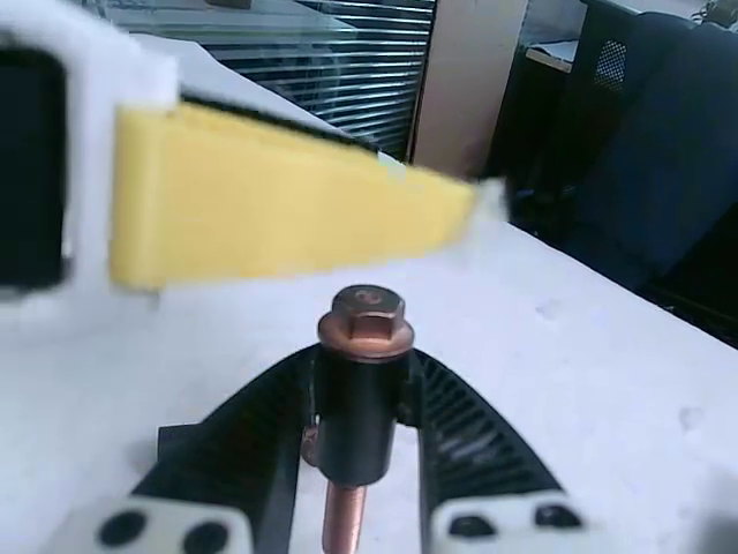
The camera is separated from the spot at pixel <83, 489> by 21 centimetres.
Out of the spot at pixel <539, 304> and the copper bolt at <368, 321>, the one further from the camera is the spot at pixel <539, 304>.
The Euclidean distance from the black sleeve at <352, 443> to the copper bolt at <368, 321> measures 3 centimetres.
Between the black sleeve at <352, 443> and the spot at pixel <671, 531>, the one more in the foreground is the black sleeve at <352, 443>.
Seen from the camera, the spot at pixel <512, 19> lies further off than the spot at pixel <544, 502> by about 98 centimetres.
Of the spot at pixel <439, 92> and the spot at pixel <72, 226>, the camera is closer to the spot at pixel <72, 226>.
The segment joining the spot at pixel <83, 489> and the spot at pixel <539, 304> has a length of 30 centimetres.
